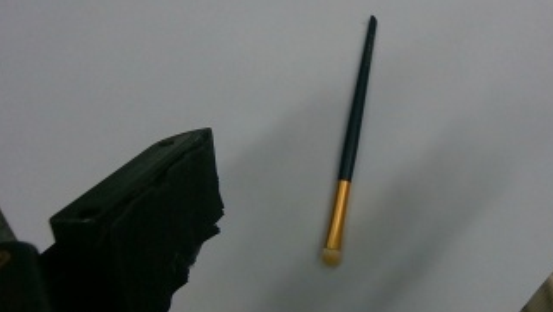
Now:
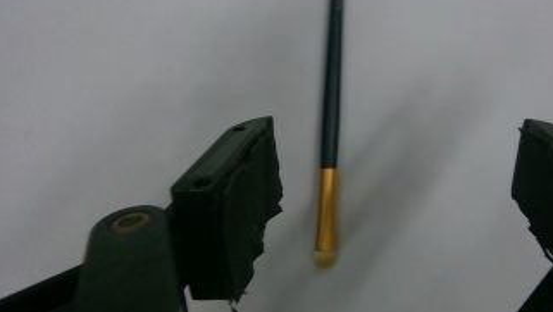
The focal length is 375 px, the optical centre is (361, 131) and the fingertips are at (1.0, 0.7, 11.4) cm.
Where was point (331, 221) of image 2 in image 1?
[341, 223]
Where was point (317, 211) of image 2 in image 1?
[330, 214]
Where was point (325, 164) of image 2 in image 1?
[341, 177]
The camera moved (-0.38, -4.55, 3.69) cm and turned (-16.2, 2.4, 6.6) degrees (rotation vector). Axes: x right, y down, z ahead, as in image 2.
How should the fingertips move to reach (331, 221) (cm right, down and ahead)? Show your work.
Match in image 1: (341, 223)
Lens distortion: small
Corrected for the turn = (341, 223) rotated by (16.2, -2.4, -6.6) degrees = (330, 118)
Parallax in y = 118 - 221 = -103 px
Pixels from centre = 118 - 131 = -13 px
Depth = (focal length · move down - pixels from centre · move ahead) / parallax = (375 · (-4.55) - (-13) · 3.69) / (-103) = (-1706.25 - (-47.97)) / (-103) = -1658.28 / (-103) = 16.1 cm
Right of the camera = (x - centre x) · depth / focal length = (331 - 361) · 16.1 / 375 = -1.3 cm
Down from the camera = (y - centre y) · depth / focal length = (221 - 131) · 16.1 / 375 = 3.9 cm
Offset = (right, down, depth) - fingertips = (-1.3, 3.9, 16.1) - (1.0, 0.7, 11.4) = (-2.3, 3.2, 4.7) cm
Would closing now pinch that exact spot? no
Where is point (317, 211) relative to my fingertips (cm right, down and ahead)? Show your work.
Match in image 1: (330, 214)
Lens distortion: small
Corrected for the turn = (330, 214) rotated by (16.2, -2.4, -6.6) degrees = (318, 111)
Parallax in y = 111 - 211 = -100 px
Pixels from centre = 111 - 131 = -20 px
Depth = (focal length · move down - pixels from centre · move ahead) / parallax = (375 · (-4.55) - (-20) · 3.69) / (-100) = (-1706.25 - (-73.8)) / (-100) = -1632.45 / (-100) = 16.3 cm
Right of the camera = (x - centre x) · depth / focal length = (317 - 361) · 16.3 / 375 = -1.9 cm
Down from the camera = (y - centre y) · depth / focal length = (211 - 131) · 16.3 / 375 = 3.5 cm
Offset = (right, down, depth) - fingertips = (-1.9, 3.5, 16.3) - (1.0, 0.7, 11.4) = (-2.9, 2.8, 4.9) cm
Would closing now pinch that exact spot? no
